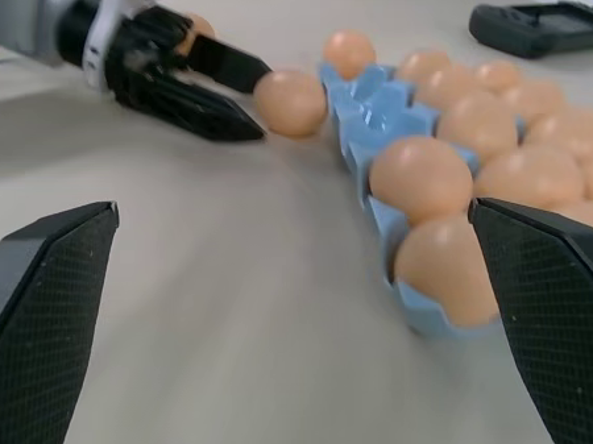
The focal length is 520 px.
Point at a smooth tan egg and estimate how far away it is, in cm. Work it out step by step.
Position in the image: (440, 262)
Opposite edges: (426, 223), (457, 326)
Size in pixels = √((457 - 426)² + (326 - 223)²) = 108 px
Actual size ≈ 3.7 cm
Distance from the camera = focal length · actual size / size in pixels = 520 · 3.7 / 108 = 17.8 cm
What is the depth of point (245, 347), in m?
0.18
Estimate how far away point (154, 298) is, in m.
0.20
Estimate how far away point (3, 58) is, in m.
0.40
